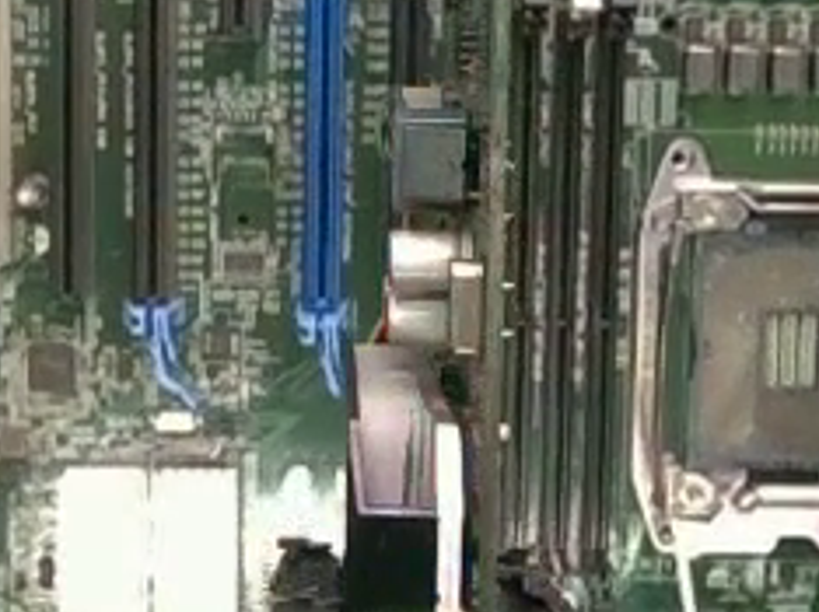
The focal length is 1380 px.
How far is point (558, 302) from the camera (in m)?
0.336
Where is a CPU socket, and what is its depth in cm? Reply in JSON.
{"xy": [792, 299], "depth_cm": 33.6}
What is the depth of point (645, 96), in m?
0.334
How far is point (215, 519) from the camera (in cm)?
34.0
